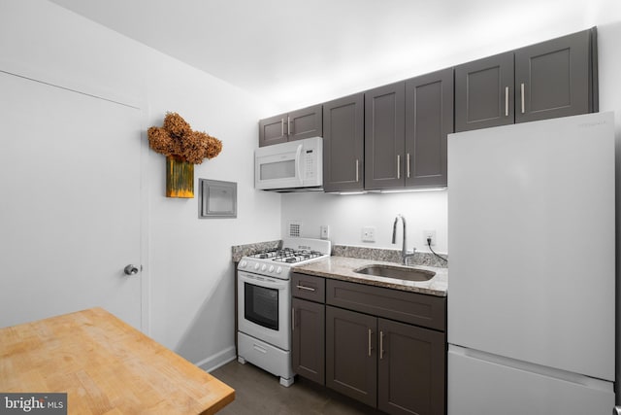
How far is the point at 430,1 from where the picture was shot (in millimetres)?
1583

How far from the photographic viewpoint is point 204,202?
2373mm

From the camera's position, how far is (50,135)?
1582 millimetres

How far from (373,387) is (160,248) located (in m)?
1.74

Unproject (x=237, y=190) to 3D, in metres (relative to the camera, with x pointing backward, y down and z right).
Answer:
(-2.66, -0.16, -0.68)

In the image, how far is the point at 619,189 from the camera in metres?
1.24

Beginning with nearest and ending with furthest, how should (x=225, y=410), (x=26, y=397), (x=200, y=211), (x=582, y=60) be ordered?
(x=26, y=397)
(x=582, y=60)
(x=225, y=410)
(x=200, y=211)

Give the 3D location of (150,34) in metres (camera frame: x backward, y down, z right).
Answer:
(-1.89, -1.15, -1.06)

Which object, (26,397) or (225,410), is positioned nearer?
(26,397)

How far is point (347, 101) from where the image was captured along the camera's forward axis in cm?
228

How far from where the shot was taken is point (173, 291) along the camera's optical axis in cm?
218

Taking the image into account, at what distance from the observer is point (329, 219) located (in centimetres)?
278

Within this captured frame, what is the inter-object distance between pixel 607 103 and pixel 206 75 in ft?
8.56

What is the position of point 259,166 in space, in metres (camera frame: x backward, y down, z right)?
(-2.77, -0.40, -0.50)

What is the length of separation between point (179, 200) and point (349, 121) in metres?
1.48

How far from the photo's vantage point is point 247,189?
2770 millimetres

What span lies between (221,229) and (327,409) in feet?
5.25

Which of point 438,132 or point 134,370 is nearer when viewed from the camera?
point 134,370

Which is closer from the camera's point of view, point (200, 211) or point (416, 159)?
point (416, 159)

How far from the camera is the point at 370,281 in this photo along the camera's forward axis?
1.77 metres

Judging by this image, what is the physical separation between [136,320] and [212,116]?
1.67 meters

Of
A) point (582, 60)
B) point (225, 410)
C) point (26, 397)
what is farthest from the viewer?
point (225, 410)

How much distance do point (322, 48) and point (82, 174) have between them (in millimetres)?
1769
